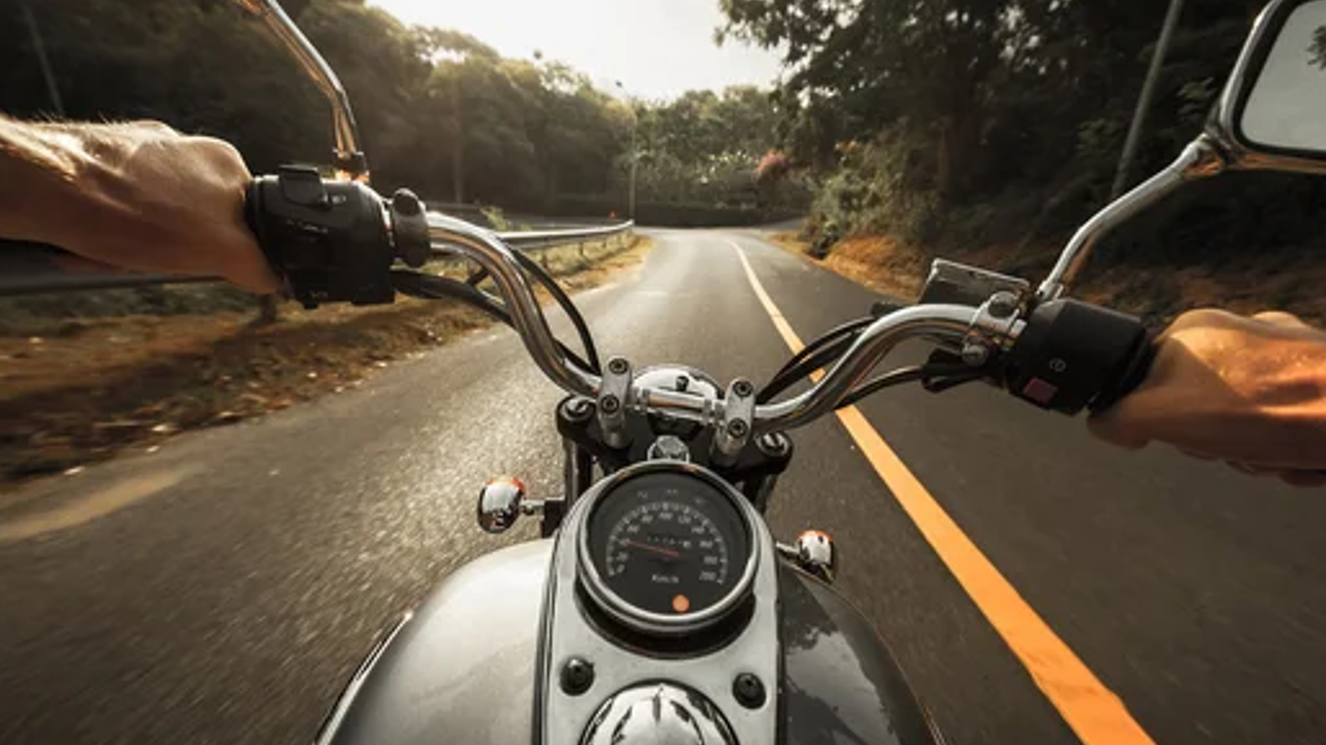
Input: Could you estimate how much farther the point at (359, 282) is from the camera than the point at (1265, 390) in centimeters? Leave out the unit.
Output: 8.6
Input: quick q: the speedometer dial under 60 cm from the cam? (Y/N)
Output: Y.
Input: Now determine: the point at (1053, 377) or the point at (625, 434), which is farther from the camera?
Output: point at (625, 434)
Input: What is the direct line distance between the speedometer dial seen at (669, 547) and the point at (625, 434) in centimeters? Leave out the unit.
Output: 11.3
